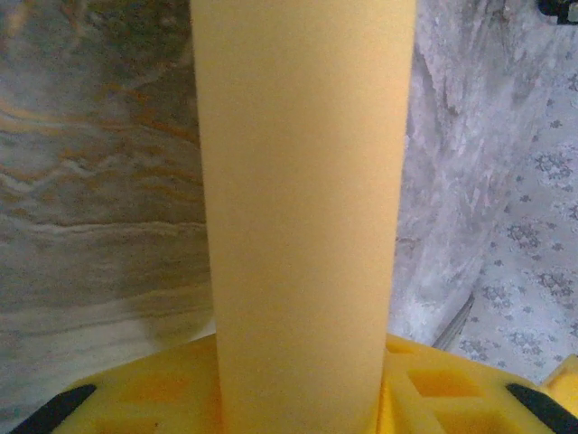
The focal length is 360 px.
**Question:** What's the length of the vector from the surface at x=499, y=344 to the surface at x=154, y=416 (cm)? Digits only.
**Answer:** 70.9

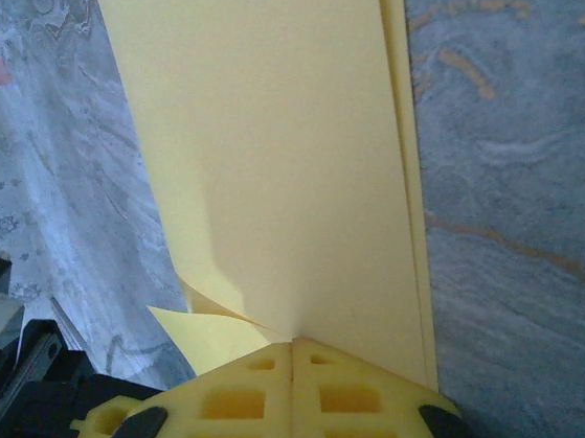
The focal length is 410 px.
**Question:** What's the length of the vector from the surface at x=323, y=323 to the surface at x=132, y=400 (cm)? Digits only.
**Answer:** 10.9

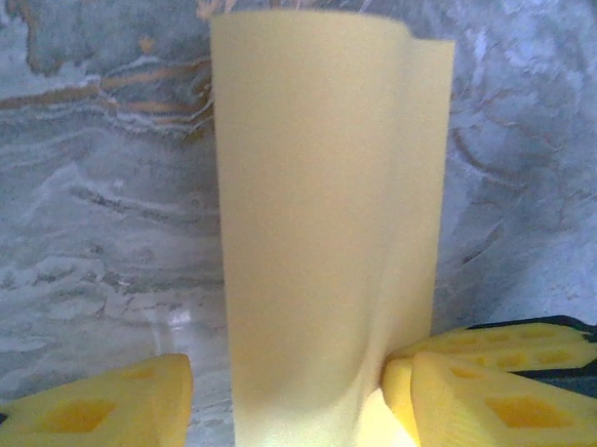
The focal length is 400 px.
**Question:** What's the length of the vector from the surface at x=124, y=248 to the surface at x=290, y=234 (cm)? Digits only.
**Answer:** 3.7

